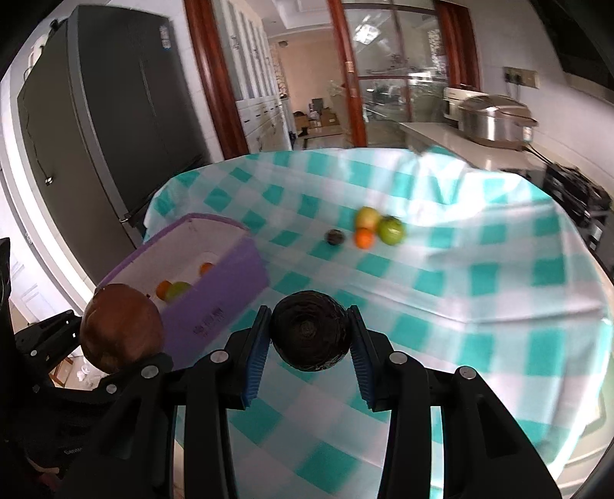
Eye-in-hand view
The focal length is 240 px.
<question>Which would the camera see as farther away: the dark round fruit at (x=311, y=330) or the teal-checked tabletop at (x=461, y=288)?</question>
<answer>The teal-checked tabletop is farther.</answer>
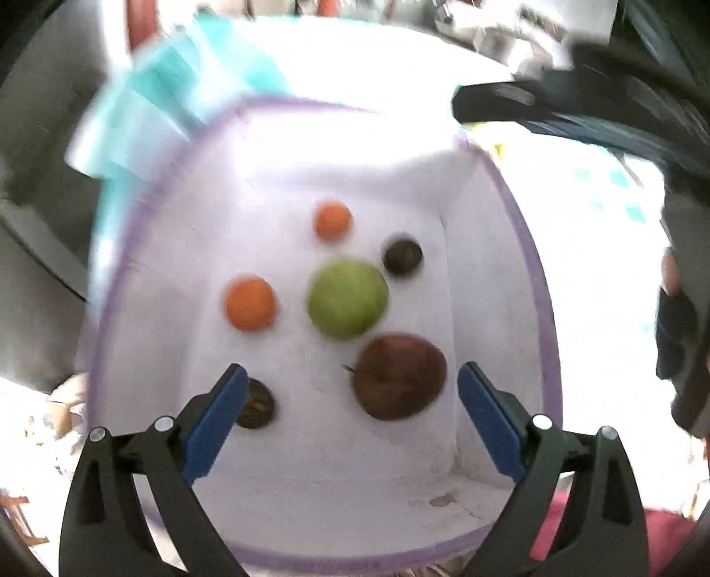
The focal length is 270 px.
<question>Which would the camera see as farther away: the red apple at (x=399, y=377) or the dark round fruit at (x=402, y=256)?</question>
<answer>The dark round fruit is farther.</answer>
